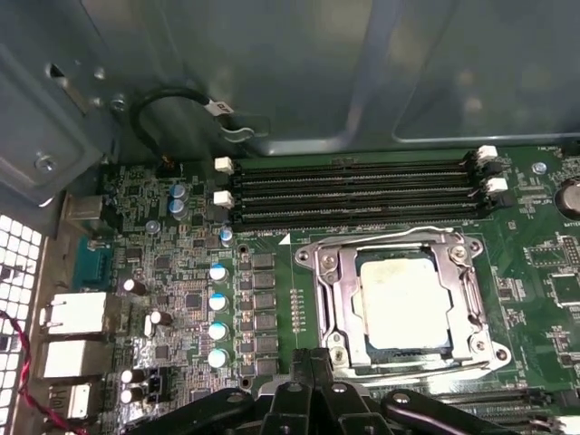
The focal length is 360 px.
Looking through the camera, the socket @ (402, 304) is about 17.9 cm away.
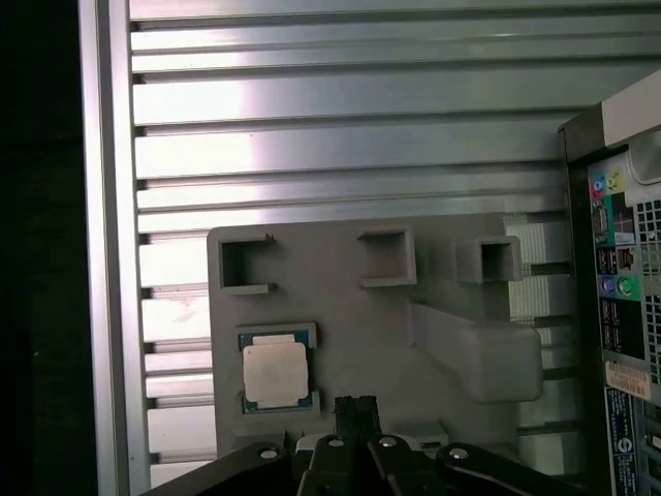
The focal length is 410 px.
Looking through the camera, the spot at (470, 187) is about 30.8 cm away.
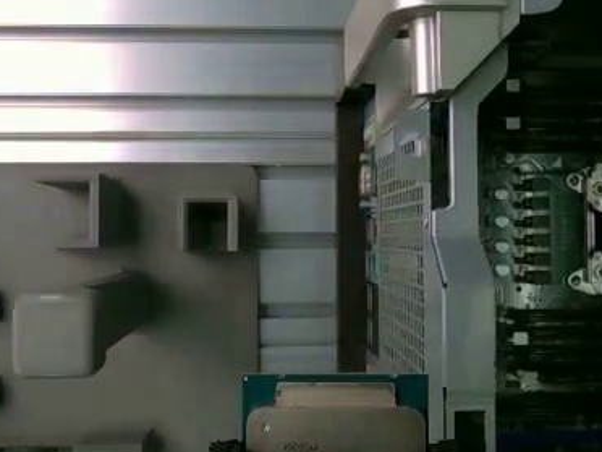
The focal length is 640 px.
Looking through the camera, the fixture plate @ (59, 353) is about 21.8 cm away.
